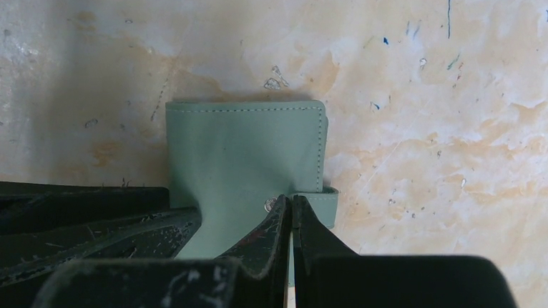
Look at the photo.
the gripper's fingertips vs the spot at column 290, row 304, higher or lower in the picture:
higher
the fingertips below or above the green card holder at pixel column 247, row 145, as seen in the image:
below
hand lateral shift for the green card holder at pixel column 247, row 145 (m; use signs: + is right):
-0.022
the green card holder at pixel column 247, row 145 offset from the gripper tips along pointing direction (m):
0.019
